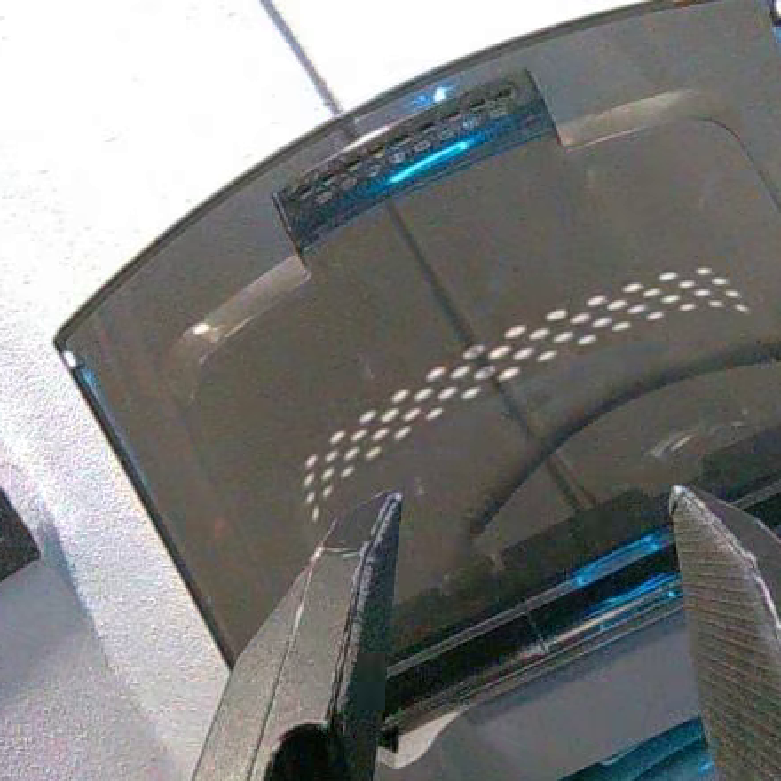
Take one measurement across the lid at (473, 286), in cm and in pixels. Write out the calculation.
Actual span ~ 27.6 cm
Edge pixels: (383, 96), (610, 572)
Span in the image = sqrt((610 - 383)**2 + (572 - 96)**2) = 527 px
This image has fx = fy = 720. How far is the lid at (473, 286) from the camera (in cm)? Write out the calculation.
Distance = focal length * actual span / span in the image = 720 * 27.6 / 527 = 37.7 cm
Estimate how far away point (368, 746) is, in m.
0.08
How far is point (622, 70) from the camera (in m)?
0.35
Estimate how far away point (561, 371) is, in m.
0.38
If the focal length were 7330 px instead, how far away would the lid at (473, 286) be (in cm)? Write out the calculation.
Distance = focal length * actual span / span in the image = 7330 * 27.6 / 527 = 383.9 cm
